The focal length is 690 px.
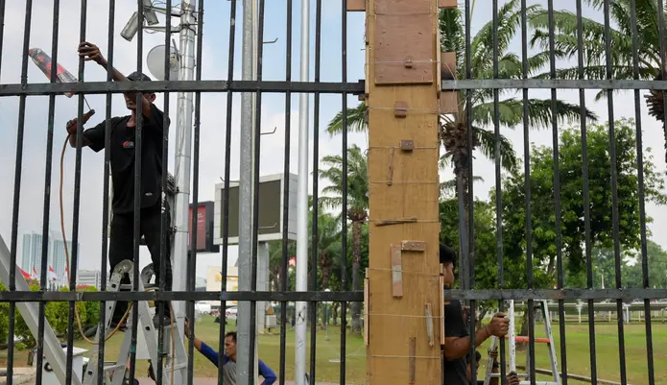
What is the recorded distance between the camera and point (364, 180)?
1407 inches

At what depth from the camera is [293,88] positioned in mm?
3368

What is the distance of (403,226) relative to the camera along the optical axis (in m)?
3.23

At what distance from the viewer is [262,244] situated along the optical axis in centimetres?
1395

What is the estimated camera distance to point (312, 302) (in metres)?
3.23

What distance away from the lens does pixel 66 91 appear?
361 centimetres

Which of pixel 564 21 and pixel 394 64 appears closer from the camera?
pixel 394 64

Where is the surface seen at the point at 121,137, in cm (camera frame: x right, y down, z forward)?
(-146, -38, 501)

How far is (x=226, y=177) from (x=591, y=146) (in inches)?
828

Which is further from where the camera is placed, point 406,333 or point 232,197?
point 232,197

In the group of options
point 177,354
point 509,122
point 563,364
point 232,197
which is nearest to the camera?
point 563,364

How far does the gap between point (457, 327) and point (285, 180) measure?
4.32ft

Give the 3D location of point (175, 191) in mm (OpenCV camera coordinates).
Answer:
(-1383, -5, 6294)

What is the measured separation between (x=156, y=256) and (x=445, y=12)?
56.5 ft

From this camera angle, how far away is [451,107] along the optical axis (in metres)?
3.46

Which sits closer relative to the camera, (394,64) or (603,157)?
(394,64)

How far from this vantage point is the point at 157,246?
5.12m

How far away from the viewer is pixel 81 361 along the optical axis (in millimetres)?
7350

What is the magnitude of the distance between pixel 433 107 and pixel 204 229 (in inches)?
501

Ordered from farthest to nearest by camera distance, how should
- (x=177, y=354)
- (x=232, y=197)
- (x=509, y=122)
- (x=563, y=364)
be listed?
(x=509, y=122)
(x=232, y=197)
(x=177, y=354)
(x=563, y=364)

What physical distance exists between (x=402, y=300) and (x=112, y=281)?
231cm

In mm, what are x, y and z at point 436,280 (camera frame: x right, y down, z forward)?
(480, 410, 3176)

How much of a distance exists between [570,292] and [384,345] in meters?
0.91
